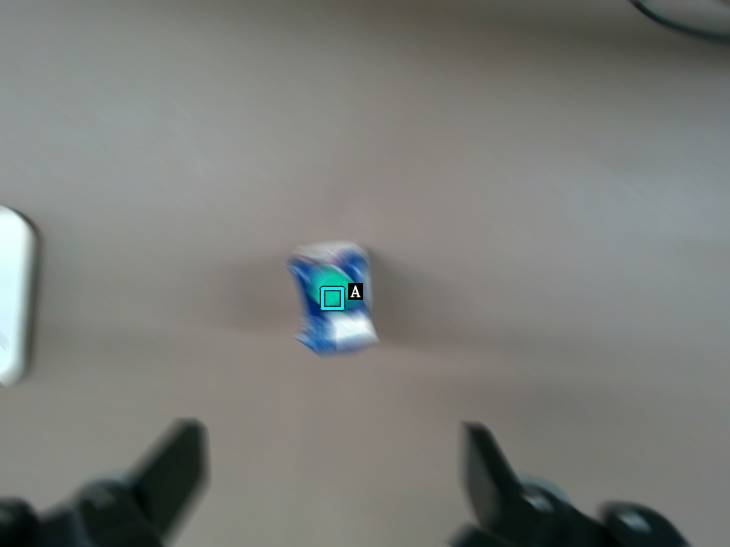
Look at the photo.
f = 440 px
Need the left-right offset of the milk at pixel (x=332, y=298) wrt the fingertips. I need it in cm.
left: 1.6
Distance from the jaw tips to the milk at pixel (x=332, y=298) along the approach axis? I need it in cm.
19.4
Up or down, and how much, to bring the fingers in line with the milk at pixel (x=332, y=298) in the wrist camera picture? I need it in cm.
up: 1.9
